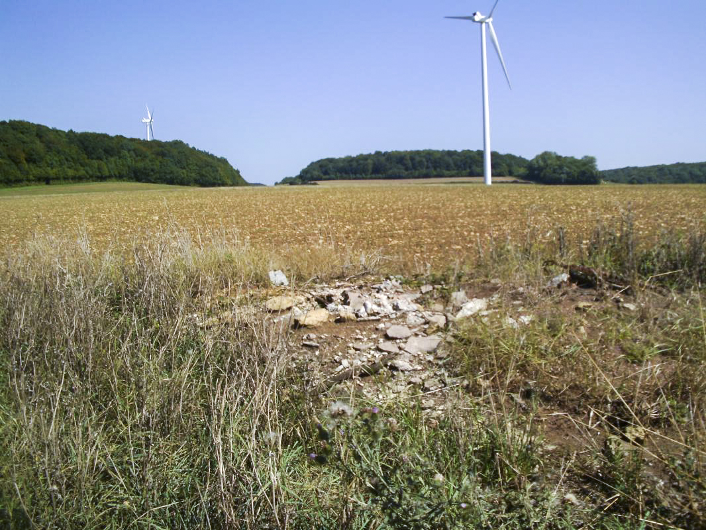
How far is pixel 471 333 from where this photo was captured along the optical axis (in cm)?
435

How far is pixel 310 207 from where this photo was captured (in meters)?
24.7

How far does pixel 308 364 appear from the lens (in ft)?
13.3

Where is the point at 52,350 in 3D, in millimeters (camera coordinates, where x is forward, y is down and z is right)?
(3990, 628, -2198)

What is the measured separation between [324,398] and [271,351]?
0.54 metres

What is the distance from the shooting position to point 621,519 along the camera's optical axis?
8.07ft

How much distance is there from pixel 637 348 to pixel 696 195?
88.2 feet

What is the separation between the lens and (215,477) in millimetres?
2531

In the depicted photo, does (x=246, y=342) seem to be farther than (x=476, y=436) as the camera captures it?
Yes

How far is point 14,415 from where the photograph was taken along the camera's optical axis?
10.0 ft

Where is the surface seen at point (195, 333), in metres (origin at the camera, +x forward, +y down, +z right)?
(4.34, 0.55, -1.25)

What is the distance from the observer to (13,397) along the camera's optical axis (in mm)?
3162

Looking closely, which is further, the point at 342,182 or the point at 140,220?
the point at 342,182

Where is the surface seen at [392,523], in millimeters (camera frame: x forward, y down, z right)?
(2033, 962, 147)

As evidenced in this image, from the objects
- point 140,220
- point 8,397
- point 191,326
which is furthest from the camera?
point 140,220

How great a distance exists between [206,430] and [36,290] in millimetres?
3011

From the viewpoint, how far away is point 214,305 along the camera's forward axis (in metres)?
5.36

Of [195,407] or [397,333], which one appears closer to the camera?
[195,407]

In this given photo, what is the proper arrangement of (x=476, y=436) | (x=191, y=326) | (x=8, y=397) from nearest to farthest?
1. (x=476, y=436)
2. (x=8, y=397)
3. (x=191, y=326)

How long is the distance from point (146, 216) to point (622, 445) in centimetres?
2218

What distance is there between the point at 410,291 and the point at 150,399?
3.70 m

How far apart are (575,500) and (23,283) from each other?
509 centimetres

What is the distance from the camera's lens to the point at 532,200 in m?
25.8
